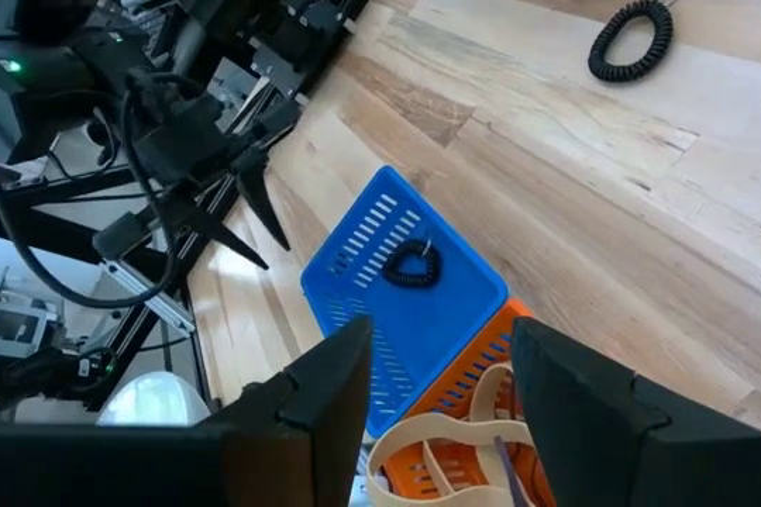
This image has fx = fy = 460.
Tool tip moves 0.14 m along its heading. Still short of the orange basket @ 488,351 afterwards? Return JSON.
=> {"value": false}
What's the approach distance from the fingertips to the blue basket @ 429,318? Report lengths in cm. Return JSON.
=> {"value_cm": 19.5}
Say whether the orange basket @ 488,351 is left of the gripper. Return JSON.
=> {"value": false}
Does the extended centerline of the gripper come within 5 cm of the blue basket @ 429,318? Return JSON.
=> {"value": false}
